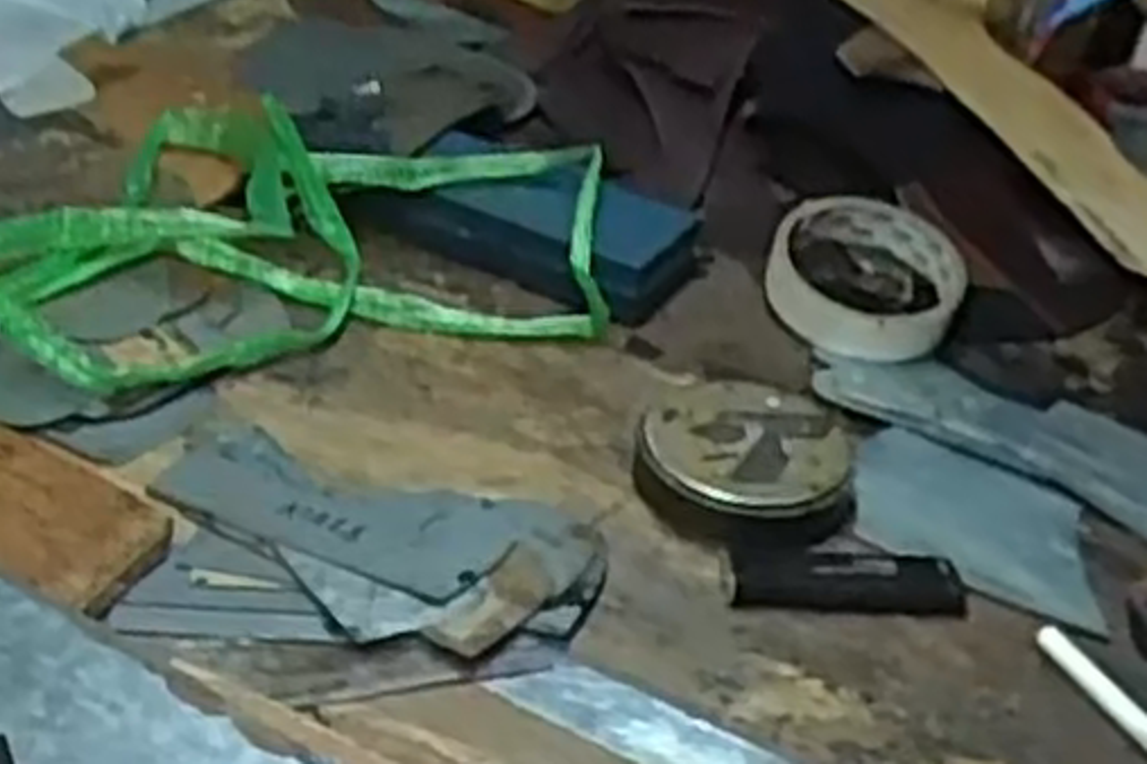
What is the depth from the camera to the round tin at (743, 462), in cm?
57.8
